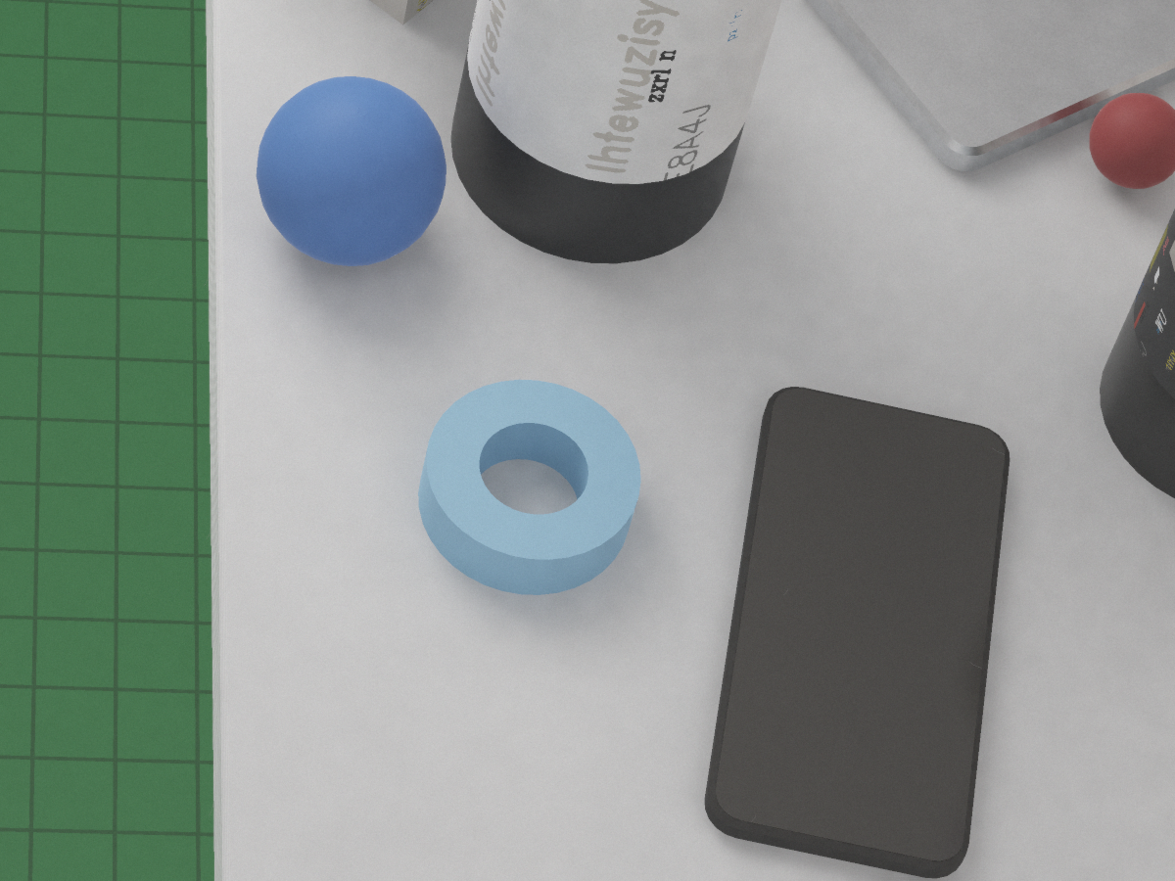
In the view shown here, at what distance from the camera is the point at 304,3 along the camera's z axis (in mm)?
1295

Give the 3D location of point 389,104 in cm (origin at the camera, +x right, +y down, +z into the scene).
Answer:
(-5.8, -9.9, 120.6)

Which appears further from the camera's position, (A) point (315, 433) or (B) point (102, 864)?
(B) point (102, 864)

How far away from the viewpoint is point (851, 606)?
1188 mm

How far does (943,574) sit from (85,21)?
49.07 inches

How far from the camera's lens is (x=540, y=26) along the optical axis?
1181 mm

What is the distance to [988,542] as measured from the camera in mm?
1208

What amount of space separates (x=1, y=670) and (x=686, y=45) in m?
1.009

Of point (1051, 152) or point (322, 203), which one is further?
point (1051, 152)

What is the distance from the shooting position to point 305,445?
1200mm

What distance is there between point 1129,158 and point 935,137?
61mm

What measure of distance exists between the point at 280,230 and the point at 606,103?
0.106 metres

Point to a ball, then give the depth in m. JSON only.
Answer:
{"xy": [351, 170], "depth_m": 1.196}

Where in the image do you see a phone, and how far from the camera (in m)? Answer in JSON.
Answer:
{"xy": [861, 634], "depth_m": 1.183}

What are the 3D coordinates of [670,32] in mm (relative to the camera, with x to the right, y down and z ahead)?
(24, -116, 1166)

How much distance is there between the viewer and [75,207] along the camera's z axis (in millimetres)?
2272

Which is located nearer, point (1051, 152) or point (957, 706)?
point (957, 706)

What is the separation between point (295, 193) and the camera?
1202 mm

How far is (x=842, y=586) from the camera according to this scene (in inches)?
46.90
